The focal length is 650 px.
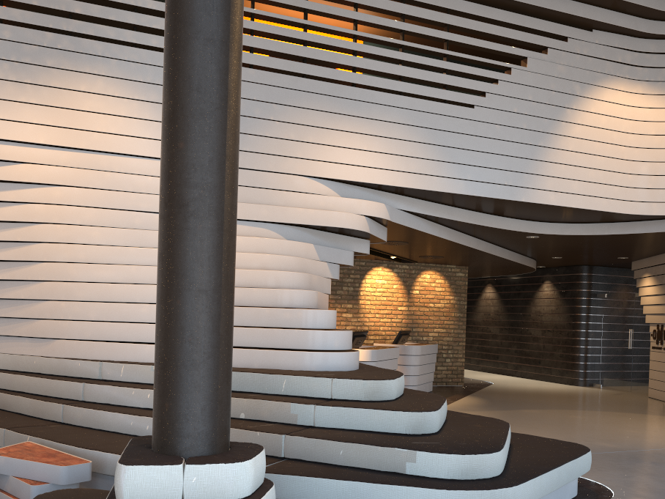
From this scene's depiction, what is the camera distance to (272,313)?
5.69 meters

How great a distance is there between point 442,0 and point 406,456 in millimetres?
5852

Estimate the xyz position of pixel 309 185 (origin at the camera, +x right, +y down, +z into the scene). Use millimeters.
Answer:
(-252, -689, 7118)

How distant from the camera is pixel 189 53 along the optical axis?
3.07 metres

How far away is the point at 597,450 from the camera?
23.0ft

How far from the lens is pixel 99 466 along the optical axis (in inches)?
173

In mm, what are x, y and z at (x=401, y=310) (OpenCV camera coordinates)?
(1408, 1240, 13140)

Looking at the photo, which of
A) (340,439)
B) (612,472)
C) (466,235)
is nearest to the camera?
(340,439)

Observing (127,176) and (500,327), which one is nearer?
(127,176)

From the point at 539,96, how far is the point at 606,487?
4.97 m

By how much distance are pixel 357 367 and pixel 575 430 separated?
411 centimetres

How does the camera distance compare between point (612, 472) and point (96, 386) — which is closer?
point (96, 386)

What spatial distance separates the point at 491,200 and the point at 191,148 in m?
5.85

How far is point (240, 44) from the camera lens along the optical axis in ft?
10.6

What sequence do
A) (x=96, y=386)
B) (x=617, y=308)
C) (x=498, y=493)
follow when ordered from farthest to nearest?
(x=617, y=308) > (x=96, y=386) > (x=498, y=493)

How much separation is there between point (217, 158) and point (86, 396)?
3349 mm

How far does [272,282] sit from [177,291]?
3181 millimetres

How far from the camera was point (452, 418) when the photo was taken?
17.5ft

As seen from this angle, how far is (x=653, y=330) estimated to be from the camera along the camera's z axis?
12.6 meters

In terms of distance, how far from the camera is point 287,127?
705 cm

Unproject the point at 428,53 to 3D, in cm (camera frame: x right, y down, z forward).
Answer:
(112, -229, 795)

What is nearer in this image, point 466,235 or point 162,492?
point 162,492

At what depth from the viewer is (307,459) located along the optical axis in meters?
4.27
